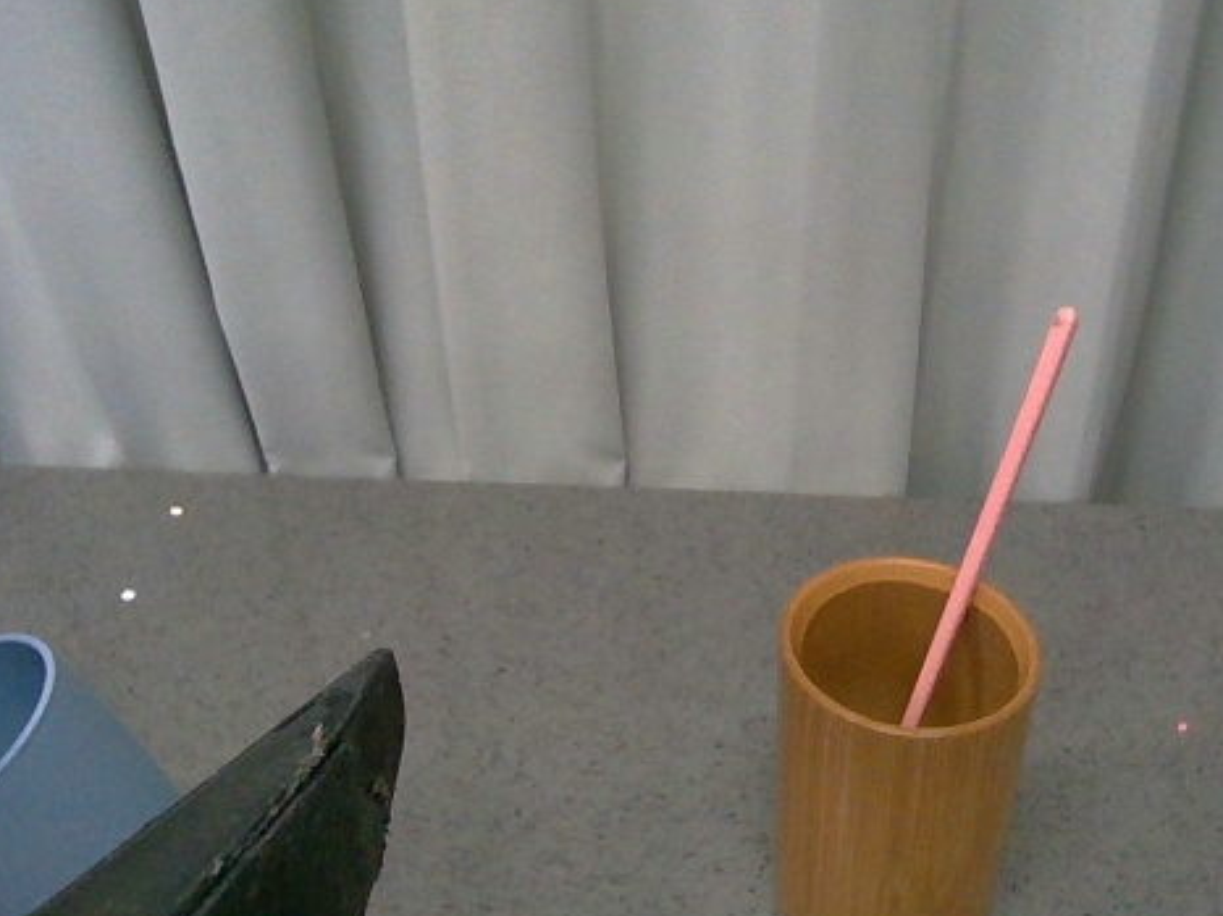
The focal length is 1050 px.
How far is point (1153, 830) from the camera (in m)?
0.419
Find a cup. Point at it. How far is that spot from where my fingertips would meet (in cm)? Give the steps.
Where the fingertips would meet: pixel (807, 677), depth: about 10.0 cm
Cup: pixel (891, 812), depth: about 31.3 cm
Ahead = object depth - fingertip depth = 31.3 - 10.0 = 21.3 cm
Right of the fingertips: about 4.2 cm
Down from the fingertips: about 8.8 cm
Straight-line distance = sqrt(ahead^2 + right^2 + down^2) = sqrt(21.3^2 + 4.2^2 + 8.8^2) = 23.4 cm
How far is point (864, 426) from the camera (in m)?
0.607
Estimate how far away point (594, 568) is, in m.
0.564
